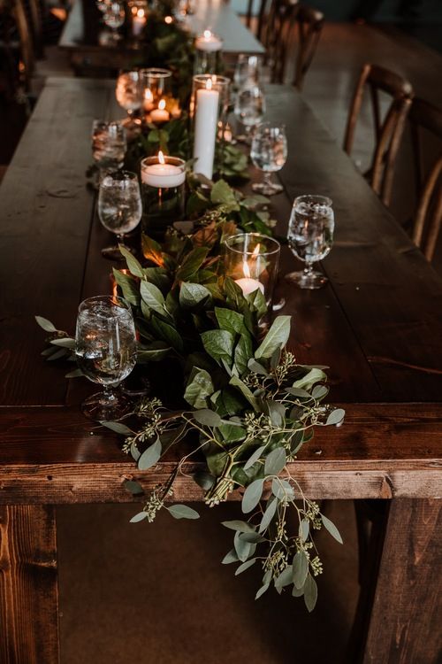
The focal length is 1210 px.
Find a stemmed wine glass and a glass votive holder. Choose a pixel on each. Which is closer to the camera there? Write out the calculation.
Stemmed wine glass: pixel (105, 352), depth ≈ 169.0 cm
Glass votive holder: pixel (208, 119), depth ≈ 245.4 cm
Comparison: 169.0 < 245.4
Closer: stemmed wine glass
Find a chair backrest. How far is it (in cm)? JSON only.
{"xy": [381, 127], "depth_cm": 326.4}
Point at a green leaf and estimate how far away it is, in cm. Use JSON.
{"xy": [274, 337], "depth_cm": 168.4}
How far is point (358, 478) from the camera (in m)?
1.684
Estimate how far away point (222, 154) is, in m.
2.613
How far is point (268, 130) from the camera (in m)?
2.539
